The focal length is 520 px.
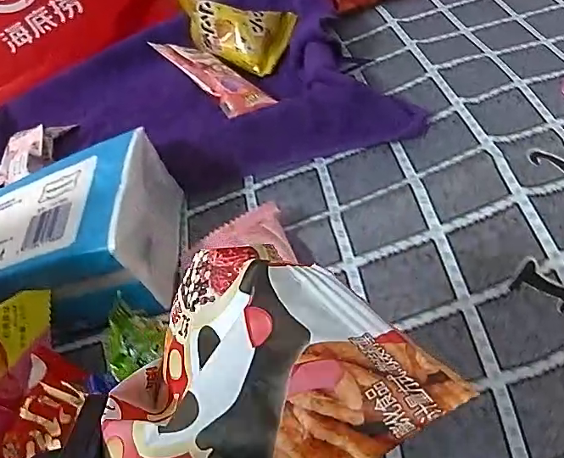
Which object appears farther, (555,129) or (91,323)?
(91,323)

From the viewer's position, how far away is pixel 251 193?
0.294 metres

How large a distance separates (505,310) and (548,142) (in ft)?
0.326

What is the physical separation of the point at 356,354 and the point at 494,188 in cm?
18.0

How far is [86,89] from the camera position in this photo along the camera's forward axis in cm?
46.1

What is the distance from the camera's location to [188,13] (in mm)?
375

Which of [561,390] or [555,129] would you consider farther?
[555,129]

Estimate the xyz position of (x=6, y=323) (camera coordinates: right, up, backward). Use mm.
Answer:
(-134, -45, -227)

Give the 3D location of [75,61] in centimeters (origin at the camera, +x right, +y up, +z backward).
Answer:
(-20.4, 17.6, -48.4)

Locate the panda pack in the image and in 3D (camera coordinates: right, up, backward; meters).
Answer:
[267,403], at (-0.002, -0.026, -0.076)

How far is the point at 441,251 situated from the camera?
0.728ft

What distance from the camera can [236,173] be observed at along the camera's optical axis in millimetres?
303

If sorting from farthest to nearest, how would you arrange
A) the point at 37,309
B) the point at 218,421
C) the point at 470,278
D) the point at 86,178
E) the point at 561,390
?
the point at 86,178
the point at 37,309
the point at 470,278
the point at 561,390
the point at 218,421

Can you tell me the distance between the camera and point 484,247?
21.4cm

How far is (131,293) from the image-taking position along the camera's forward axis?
242 millimetres

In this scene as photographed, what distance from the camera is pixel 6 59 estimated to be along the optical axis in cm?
46.9

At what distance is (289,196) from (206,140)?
5.6 centimetres

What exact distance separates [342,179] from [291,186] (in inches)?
1.14
